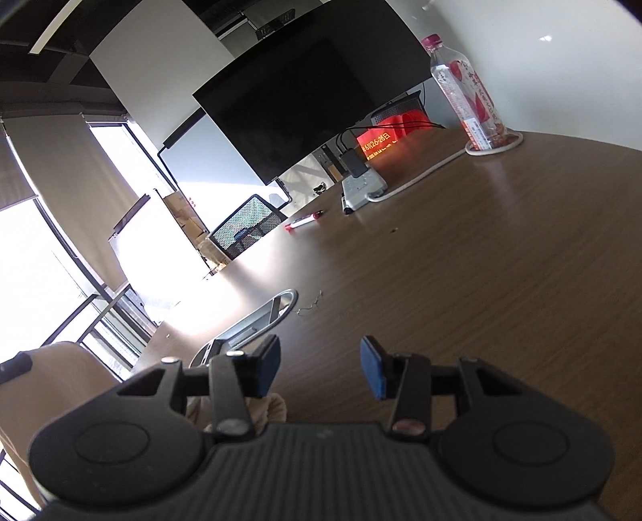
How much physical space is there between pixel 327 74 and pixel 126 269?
1970 mm

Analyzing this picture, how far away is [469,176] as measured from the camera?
38.5 centimetres

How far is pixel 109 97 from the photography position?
2.776 meters

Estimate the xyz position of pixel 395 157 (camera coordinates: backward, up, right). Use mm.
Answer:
(-749, 311, 201)

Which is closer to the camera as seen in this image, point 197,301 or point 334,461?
point 334,461

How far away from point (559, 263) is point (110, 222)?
301.2cm

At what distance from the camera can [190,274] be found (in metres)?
1.923

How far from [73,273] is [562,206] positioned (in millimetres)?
2663

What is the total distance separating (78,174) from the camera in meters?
2.020

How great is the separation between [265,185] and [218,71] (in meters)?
0.943

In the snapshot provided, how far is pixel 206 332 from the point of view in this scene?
0.611 m

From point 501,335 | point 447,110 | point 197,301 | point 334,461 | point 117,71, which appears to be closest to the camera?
point 334,461

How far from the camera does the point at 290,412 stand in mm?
252

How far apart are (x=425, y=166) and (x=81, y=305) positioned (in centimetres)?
234.3

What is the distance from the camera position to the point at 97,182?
2266 millimetres

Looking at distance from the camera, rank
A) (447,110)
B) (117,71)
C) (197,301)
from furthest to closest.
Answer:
(447,110), (117,71), (197,301)

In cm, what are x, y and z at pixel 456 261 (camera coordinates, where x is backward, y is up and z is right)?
(-27.0, 1.1, 13.1)

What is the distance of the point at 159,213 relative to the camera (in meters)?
1.935

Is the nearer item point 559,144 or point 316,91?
point 559,144

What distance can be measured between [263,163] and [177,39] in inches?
49.64

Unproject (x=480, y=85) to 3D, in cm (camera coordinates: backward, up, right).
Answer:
(-33.9, 28.5, 24.2)

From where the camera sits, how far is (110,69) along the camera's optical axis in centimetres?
146.5

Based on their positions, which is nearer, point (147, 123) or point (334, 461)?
point (334, 461)
